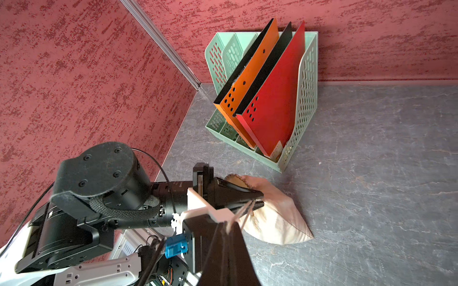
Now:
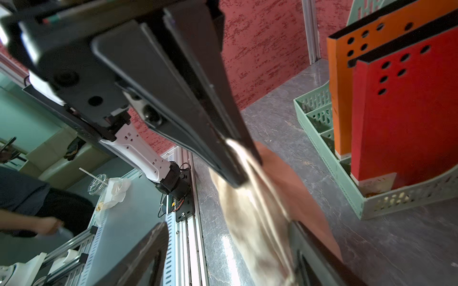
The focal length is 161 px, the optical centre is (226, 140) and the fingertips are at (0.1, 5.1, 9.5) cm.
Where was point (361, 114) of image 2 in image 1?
[251, 131]
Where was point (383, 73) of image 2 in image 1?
[249, 113]
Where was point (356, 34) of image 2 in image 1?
[226, 97]
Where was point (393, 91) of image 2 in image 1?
[256, 116]
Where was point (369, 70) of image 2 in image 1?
[243, 116]
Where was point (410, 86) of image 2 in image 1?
[261, 111]
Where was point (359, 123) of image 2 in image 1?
[252, 135]
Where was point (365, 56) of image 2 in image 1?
[238, 109]
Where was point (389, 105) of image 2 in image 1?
[258, 121]
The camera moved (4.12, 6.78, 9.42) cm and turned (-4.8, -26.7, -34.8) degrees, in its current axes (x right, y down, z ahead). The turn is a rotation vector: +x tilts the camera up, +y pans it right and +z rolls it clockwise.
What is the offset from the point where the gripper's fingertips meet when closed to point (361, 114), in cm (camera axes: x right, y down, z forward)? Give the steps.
Match in image 1: (251, 131)
Lens distortion: small
With the camera's turn undone = (251, 131) rotated by (4.8, 26.7, 34.8) degrees = (341, 160)
Disparity in y = 160 - 114 = 46 px
Pixels from centre = 160 - 140 = 20 px
Depth = (focal length * move down - pixels from centre * move ahead) / disparity = (161 * 6.78 - 20 * 9.42) / 46 = (1091.58 - 188.4) / 46 = 903.18 / 46 = 19.6 cm
Right of the camera ≈ 16.6 cm
Down from the camera ≈ -2.8 cm
From the fingertips = (right, down, depth) - fingertips = (16.6, -2.8, 19.6) - (0.1, 5.1, 9.5) = (16.5, -7.9, 10.1) cm
Between the fingers? no
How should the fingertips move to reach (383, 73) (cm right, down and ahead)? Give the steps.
Match in image 1: (249, 113)
Lens distortion: small
With the camera's turn undone = (249, 113) rotated by (4.8, 26.7, 34.8) degrees = (354, 140)
Disparity in y = 140 - 73 = 67 px
Pixels from centre = 140 - 140 = 0 px
Depth = (focal length * move down - pixels from centre * move ahead) / disparity = (161 * 6.78 - 0 * 9.42) / 67 = (1091.58 - 0) / 67 = 1091.58 / 67 = 16.3 cm
Right of the camera ≈ 16.1 cm
Down from the camera ≈ -6.3 cm
From the fingertips = (right, down, depth) - fingertips = (16.1, -6.3, 16.3) - (0.1, 5.1, 9.5) = (16.0, -11.4, 6.8) cm
Between the fingers? no
